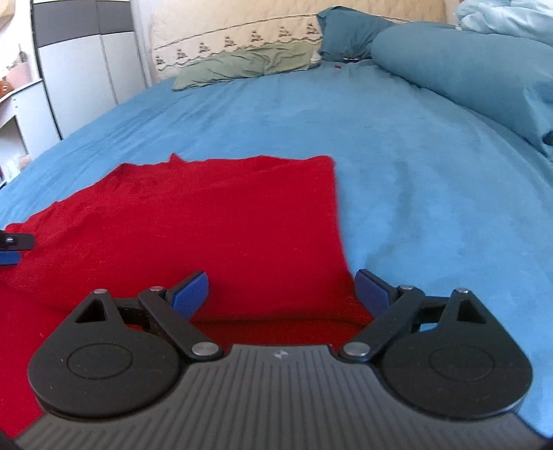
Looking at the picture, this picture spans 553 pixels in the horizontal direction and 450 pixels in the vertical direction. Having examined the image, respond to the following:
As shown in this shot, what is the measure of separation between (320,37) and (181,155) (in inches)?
45.14

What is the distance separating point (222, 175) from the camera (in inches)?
9.06

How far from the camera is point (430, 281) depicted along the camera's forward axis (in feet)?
0.432

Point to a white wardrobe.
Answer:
(79, 65)

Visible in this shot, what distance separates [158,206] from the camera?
0.199 meters

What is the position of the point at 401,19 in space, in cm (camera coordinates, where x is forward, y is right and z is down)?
(95.1, 64.8, -107.3)

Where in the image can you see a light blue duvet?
(513, 19)

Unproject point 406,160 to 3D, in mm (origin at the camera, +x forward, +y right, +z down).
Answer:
(253, 138, -65)

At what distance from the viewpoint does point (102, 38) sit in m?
0.924

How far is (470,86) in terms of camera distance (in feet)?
0.996

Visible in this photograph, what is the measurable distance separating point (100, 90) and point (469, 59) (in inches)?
61.31

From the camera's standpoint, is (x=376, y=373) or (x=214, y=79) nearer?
(x=376, y=373)

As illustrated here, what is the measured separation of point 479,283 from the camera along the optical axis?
121mm

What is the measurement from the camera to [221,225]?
0.563 ft

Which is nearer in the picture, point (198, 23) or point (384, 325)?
point (384, 325)

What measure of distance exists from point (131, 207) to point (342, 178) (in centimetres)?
19.8

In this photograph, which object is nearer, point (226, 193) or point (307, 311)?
point (307, 311)

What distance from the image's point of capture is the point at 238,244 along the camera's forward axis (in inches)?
6.18

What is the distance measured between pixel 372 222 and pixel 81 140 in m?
0.884
